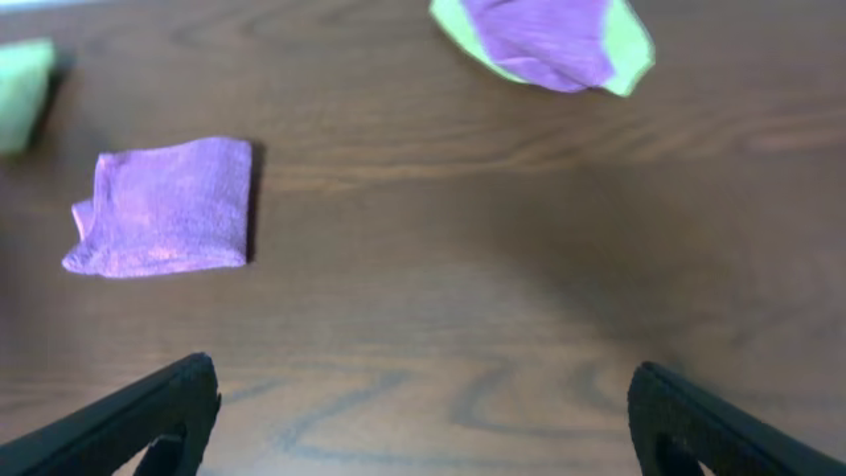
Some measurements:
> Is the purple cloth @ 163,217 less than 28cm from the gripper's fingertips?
no
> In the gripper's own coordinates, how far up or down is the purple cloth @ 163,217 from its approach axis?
down by 6.8cm
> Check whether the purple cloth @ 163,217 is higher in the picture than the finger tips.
yes
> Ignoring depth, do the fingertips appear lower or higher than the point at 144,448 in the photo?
higher
